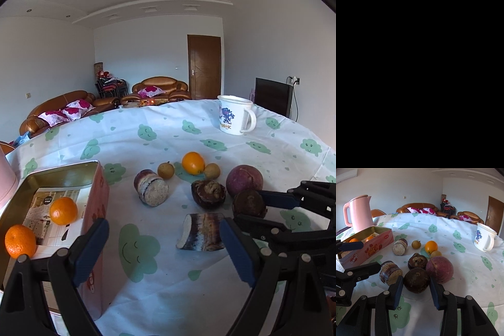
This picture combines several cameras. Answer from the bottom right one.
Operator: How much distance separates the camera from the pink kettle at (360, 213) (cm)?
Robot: about 30.5 centimetres
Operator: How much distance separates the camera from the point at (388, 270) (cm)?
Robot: about 12.0 centimetres
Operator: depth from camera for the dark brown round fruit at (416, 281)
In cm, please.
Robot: about 10.2 centimetres
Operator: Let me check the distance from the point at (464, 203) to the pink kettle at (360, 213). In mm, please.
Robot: about 4342 millimetres
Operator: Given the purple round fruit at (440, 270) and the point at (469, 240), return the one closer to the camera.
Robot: the purple round fruit at (440, 270)
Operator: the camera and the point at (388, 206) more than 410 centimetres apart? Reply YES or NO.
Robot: NO
